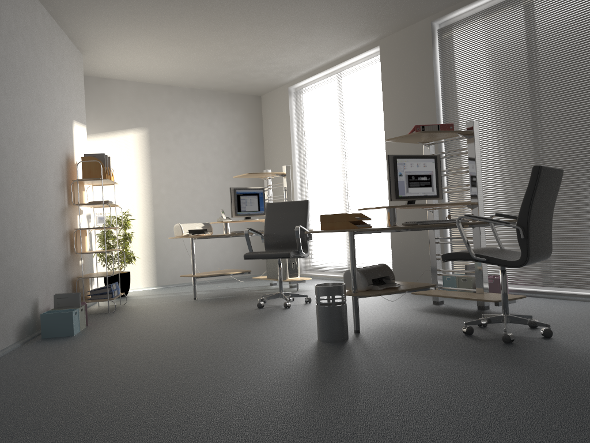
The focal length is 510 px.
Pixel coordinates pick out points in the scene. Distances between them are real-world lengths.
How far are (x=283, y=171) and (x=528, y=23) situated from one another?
3.16 metres

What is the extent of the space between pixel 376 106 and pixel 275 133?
2151mm

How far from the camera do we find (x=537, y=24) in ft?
15.4

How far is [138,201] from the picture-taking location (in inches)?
288

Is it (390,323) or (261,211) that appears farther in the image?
(261,211)

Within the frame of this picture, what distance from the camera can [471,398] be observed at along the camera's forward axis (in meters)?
2.16

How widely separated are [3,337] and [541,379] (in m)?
3.43

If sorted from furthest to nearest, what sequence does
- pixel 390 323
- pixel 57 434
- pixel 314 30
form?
1. pixel 314 30
2. pixel 390 323
3. pixel 57 434

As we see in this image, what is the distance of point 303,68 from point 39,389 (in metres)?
5.63

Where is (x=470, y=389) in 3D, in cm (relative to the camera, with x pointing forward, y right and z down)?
(228, 78, 75)

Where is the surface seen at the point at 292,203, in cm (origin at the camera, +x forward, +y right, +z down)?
(539, -2, -19)

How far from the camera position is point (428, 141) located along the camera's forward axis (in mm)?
4494

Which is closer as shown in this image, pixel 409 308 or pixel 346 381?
pixel 346 381

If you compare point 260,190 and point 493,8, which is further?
point 260,190

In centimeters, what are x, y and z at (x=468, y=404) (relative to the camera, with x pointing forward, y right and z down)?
(211, 72, 75)

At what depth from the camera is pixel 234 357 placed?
3090mm

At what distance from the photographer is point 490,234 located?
517 cm

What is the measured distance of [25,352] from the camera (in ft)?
11.7

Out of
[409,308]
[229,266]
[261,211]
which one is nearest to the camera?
[409,308]

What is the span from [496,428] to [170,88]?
22.7 feet

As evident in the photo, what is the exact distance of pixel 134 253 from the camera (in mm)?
7240

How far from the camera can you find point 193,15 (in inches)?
206

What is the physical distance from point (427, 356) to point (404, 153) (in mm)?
3515
